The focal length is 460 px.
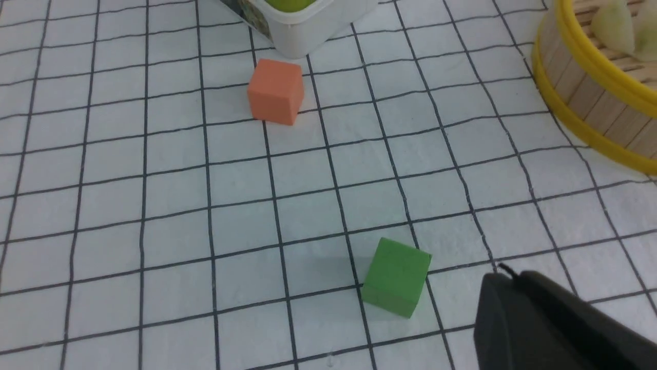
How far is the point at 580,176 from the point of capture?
14.31 inches

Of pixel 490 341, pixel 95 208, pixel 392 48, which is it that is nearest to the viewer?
pixel 490 341

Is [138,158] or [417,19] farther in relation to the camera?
[417,19]

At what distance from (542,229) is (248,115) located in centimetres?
24.9

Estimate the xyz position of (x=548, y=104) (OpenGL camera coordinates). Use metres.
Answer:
(0.185, 0.074, -0.397)

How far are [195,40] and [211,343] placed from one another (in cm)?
28.4

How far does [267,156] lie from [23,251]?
0.614ft

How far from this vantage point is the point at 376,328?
30.4 cm

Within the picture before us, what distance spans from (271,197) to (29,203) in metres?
0.183

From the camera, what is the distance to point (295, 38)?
402mm

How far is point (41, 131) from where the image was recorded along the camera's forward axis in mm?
388

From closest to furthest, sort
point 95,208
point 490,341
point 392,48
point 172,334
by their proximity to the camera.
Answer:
point 490,341, point 172,334, point 95,208, point 392,48

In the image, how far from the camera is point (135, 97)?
40.6 centimetres

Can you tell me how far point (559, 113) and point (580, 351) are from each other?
1.142ft

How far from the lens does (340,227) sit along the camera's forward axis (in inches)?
13.44

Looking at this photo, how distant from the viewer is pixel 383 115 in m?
0.395

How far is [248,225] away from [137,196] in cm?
9.0

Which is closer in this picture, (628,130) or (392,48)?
(628,130)

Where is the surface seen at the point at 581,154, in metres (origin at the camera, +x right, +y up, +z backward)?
(0.200, 0.029, -0.374)

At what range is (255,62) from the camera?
426 mm

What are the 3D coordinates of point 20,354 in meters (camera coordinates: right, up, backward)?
(-0.198, -0.104, -0.295)

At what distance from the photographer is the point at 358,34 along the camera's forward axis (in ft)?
1.460

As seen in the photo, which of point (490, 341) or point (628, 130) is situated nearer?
point (490, 341)
